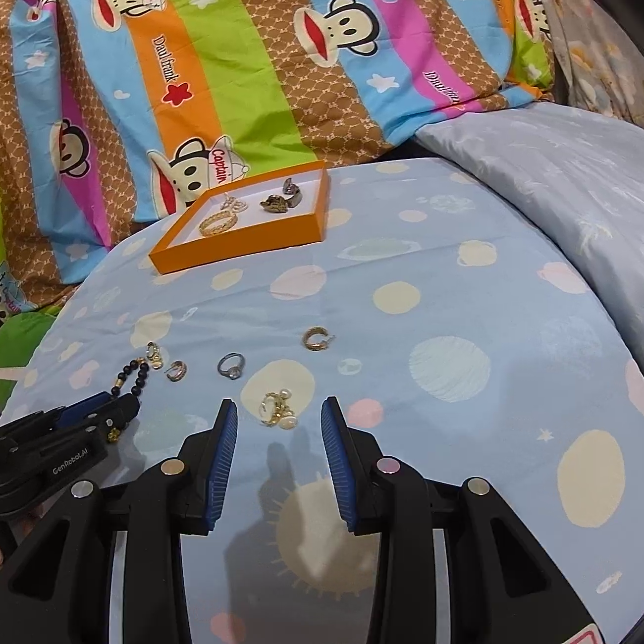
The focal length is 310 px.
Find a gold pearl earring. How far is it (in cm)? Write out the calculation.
Pixel: (280, 409)
Edges: (258, 414), (290, 408)
Size in pixels = √((290 − 258)² + (414 − 408)²) = 33 px
Physical size ≈ 2.0 cm
Depth = focal length × physical size ÷ size in pixels = 310 × 2.0 ÷ 33 = 18.8 cm
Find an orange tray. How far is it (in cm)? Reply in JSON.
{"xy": [238, 253], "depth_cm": 31.7}
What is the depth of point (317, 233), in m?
0.285
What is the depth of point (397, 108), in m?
0.430
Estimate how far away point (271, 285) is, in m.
0.264
